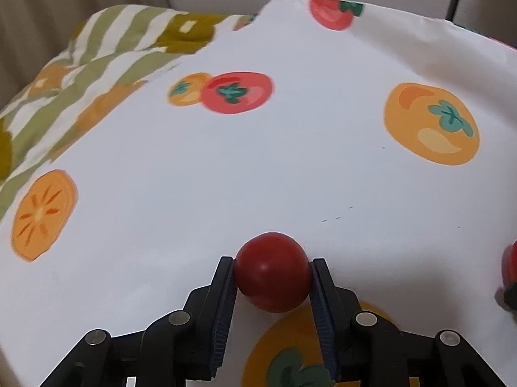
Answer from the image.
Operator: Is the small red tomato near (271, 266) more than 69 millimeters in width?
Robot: no
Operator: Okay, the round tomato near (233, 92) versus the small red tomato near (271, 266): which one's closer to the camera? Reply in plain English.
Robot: That's the small red tomato.
